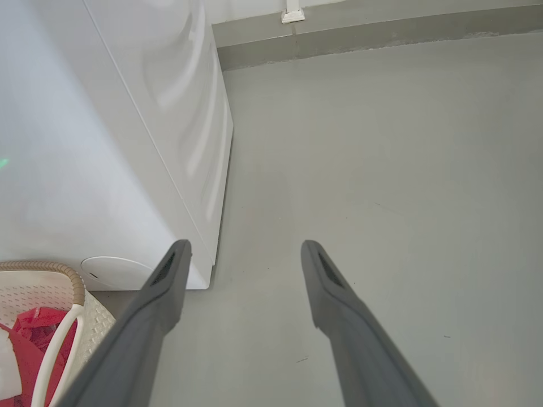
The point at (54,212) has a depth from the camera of 258 millimetres.
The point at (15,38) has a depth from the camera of 142 millimetres.
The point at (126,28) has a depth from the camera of 224 millimetres.
